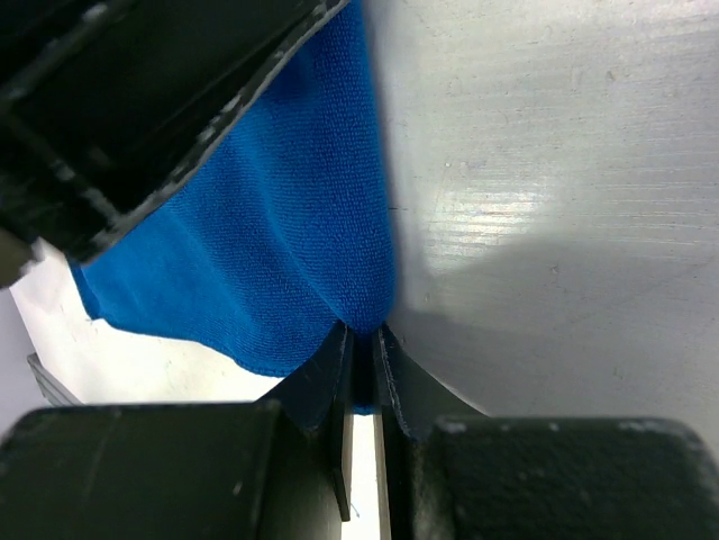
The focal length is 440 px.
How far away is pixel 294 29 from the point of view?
0.085 metres

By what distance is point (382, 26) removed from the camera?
0.370 ft

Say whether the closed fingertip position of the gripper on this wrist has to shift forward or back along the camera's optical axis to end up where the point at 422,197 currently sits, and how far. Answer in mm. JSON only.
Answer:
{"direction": "back", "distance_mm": 27}

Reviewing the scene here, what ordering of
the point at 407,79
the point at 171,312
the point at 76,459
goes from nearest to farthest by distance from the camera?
the point at 76,459 → the point at 407,79 → the point at 171,312

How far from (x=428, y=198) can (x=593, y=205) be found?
1.66 inches

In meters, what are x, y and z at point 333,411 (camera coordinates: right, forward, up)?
(-0.006, 0.078, -0.024)

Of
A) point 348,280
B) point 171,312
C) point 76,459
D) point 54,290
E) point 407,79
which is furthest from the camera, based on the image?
point 54,290

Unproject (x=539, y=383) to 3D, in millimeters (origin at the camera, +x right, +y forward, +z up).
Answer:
(46, 119, -29)

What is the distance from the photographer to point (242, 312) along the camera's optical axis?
176mm

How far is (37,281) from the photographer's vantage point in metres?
0.491

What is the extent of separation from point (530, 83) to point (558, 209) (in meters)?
0.028

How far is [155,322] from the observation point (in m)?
0.242

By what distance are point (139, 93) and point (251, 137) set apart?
0.231 feet

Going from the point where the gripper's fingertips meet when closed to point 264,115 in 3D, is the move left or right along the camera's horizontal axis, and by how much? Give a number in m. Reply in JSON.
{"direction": "left", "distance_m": 0.030}

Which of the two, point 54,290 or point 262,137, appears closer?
point 262,137

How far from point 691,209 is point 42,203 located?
0.111 m

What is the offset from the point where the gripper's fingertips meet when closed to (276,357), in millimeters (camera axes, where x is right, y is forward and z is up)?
(-34, 22, -13)

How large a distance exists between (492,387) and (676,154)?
0.076 m

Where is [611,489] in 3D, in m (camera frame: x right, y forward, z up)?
(0.017, 0.030, -0.015)

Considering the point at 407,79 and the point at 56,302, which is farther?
the point at 56,302

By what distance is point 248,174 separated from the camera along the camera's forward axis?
15.1 cm

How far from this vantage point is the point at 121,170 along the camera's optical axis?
0.233 feet

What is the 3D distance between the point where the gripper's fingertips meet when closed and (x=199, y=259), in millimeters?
84

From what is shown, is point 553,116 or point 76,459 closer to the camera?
point 76,459

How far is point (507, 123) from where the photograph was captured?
101 mm

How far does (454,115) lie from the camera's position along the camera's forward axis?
0.357ft
